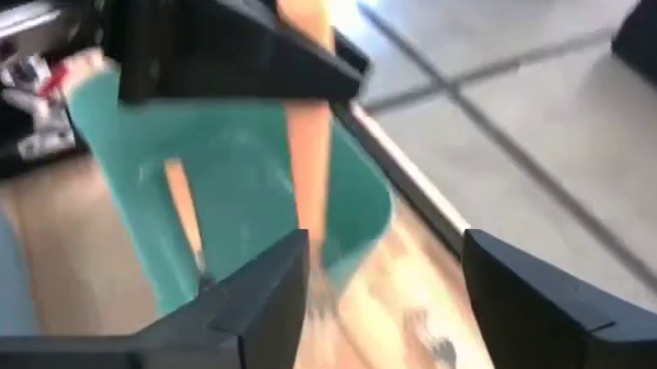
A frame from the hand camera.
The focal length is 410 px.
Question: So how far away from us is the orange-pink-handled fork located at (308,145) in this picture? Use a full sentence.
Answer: Looking through the camera, the orange-pink-handled fork located at (308,145) is about 16.0 cm away.

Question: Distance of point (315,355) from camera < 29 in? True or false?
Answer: true

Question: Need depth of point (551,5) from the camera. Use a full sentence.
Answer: From the lens, point (551,5) is about 261.8 cm away.

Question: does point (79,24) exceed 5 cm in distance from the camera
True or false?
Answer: true

